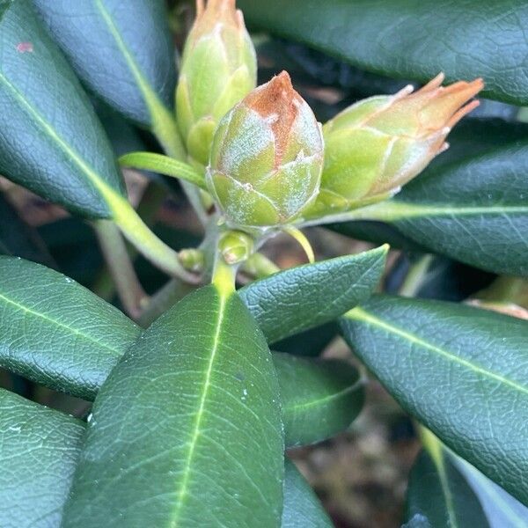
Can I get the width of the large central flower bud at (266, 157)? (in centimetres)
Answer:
about 1.9 centimetres
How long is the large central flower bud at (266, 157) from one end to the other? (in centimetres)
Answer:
about 2.7 centimetres
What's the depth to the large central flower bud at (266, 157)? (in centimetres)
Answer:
about 19.5 centimetres
